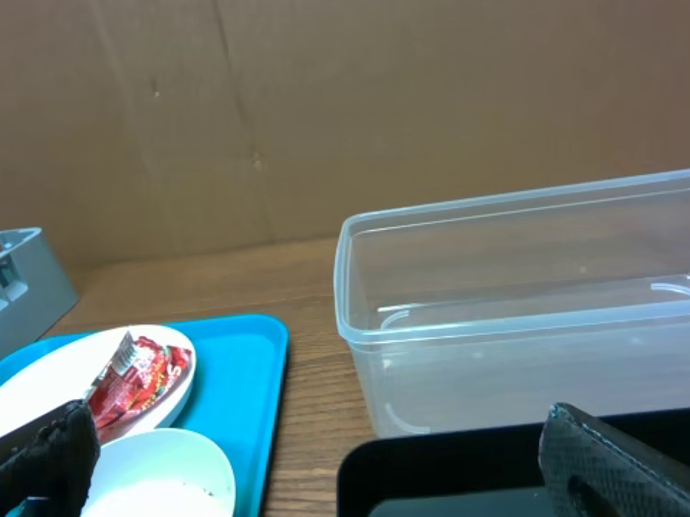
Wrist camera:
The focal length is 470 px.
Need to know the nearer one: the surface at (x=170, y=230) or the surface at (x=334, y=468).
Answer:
the surface at (x=334, y=468)
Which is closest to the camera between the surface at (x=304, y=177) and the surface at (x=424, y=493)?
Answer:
the surface at (x=424, y=493)
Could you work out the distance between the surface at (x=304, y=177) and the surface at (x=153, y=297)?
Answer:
about 242 mm
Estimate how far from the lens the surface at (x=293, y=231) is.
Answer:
about 637 mm
